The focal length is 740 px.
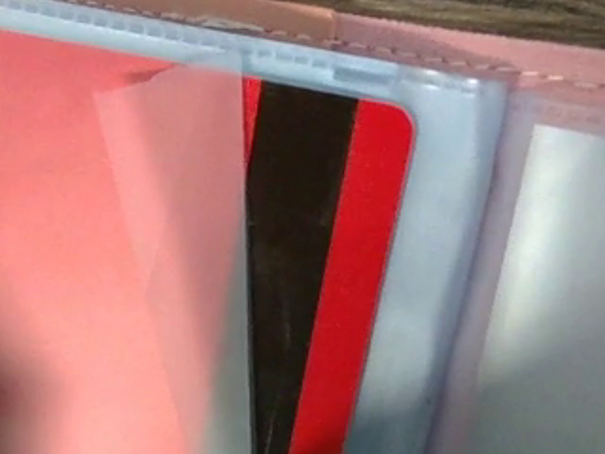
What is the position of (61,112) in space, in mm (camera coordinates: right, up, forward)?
(-29, 14, 88)

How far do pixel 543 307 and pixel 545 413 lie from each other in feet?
0.040

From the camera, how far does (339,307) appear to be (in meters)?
0.086

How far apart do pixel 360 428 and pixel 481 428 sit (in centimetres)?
1.4

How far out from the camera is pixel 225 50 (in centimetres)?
8.4

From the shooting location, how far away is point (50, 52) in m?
0.087

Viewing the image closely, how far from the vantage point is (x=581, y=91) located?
3.12 inches

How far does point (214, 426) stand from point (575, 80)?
0.058 meters

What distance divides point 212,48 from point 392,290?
3.4 centimetres

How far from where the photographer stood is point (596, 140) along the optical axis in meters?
0.076

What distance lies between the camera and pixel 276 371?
3.51 inches

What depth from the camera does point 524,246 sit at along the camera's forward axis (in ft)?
0.261

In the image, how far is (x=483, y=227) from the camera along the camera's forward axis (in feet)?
0.266

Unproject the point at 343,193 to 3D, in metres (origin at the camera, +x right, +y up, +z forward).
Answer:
(0.005, 0.004, 0.084)

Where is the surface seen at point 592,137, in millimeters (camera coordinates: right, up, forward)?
(30, 9, 76)

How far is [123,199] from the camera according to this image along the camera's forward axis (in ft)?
0.290

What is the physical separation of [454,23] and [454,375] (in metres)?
0.040
